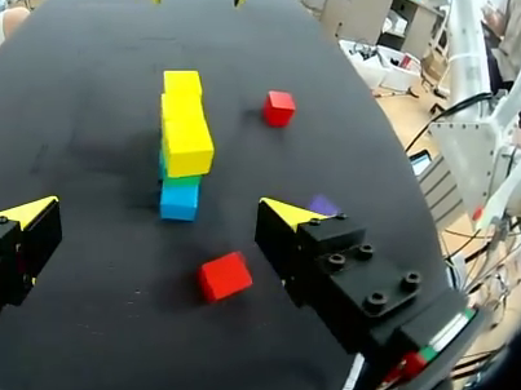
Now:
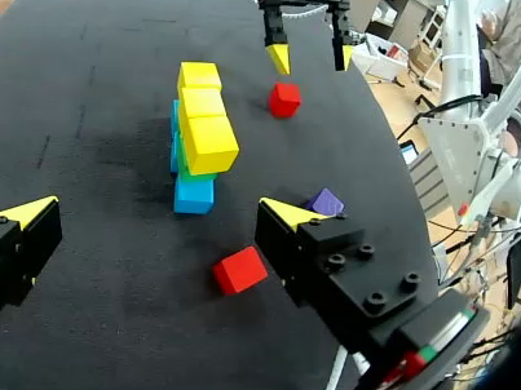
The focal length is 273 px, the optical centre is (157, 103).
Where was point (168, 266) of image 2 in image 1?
[152, 270]
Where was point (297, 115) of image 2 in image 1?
[293, 122]
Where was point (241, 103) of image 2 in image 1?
[234, 114]
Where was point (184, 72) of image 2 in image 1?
[165, 80]
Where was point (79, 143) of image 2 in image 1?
[74, 153]
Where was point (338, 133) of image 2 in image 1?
[336, 140]
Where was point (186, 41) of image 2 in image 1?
[183, 57]
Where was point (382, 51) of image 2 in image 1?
[394, 62]
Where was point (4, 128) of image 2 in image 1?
[6, 138]
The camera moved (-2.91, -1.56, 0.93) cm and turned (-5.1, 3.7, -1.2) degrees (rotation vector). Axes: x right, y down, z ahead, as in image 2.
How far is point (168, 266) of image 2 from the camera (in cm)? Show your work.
Match in image 1: (152, 270)
Lens distortion: too large to triangulate
Depth by eye ≈ 19.9 cm
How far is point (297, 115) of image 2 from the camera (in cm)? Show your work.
Match in image 1: (293, 122)
Lens distortion: too large to triangulate
Depth by eye ≈ 32.5 cm
